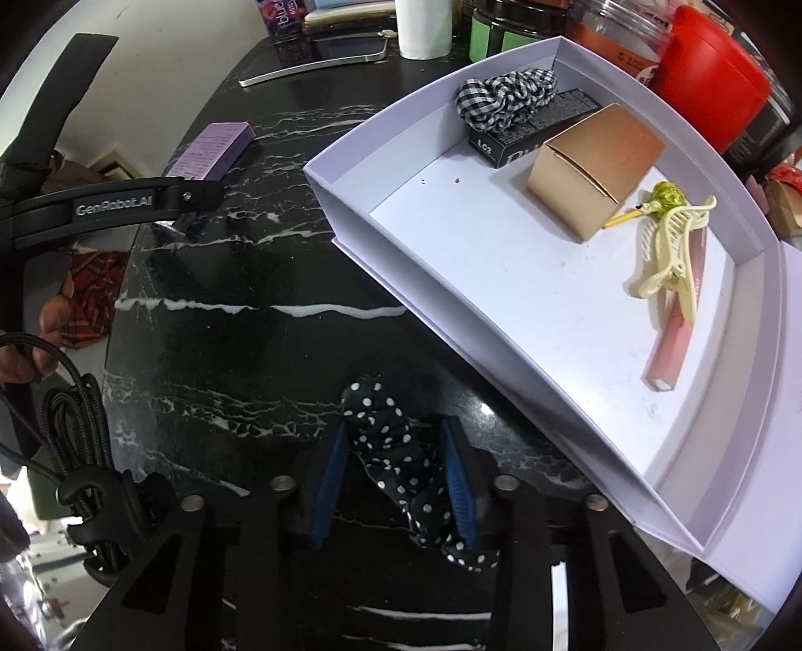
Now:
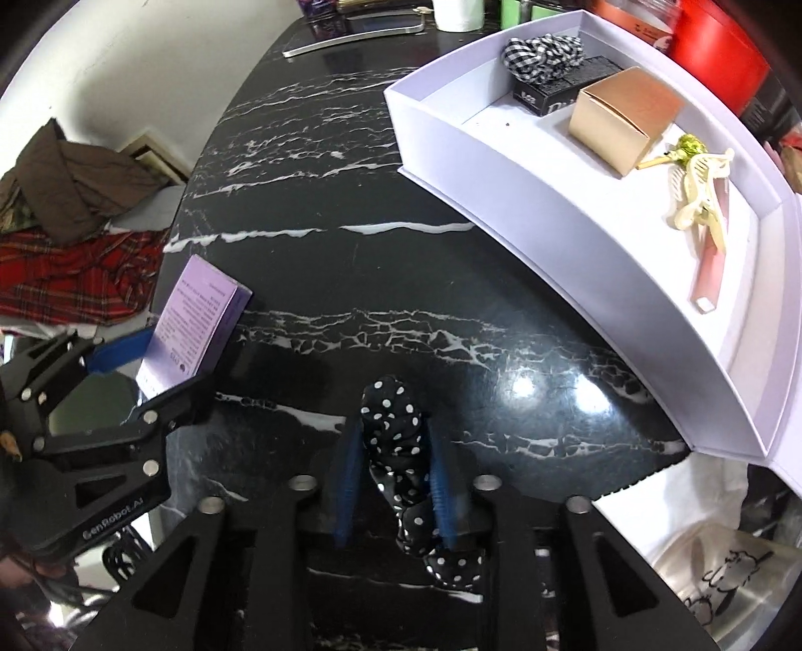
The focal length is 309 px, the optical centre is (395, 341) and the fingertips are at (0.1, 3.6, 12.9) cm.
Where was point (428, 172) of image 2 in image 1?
[356, 251]
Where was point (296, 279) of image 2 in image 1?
[230, 360]
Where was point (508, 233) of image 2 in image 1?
[440, 318]
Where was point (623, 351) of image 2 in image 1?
[559, 441]
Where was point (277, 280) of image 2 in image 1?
[212, 359]
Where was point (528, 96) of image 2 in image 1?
[484, 145]
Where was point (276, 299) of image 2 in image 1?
[212, 379]
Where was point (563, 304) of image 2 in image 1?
[495, 395]
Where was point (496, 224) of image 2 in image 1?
[428, 309]
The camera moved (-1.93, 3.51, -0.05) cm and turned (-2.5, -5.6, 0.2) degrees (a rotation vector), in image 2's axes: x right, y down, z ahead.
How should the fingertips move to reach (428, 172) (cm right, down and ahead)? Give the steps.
Same point in image 1: (356, 251)
Lens distortion: too large to triangulate
Depth by eye ≈ 12.9 cm
Right of the camera ≈ 1.6 cm
Down from the camera ≈ -8.0 cm
From the fingertips = (right, down, depth) - fingertips = (1.6, -8.0, 12.9) - (0.1, 3.6, 12.9) = (1.5, -11.6, 0.0) cm
Between the fingers? no
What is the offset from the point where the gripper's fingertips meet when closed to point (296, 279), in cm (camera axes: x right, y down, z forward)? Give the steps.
Same point in image 1: (230, 360)
Lens distortion: too large to triangulate
Depth by eye ≈ 14.9 cm
Right of the camera ≈ -5.0 cm
Down from the camera ≈ -3.1 cm
From the fingertips = (right, down, depth) - fingertips = (-5.0, -3.1, 14.9) - (0.1, 3.6, 12.9) = (-5.1, -6.7, 2.0) cm
Between the fingers? no
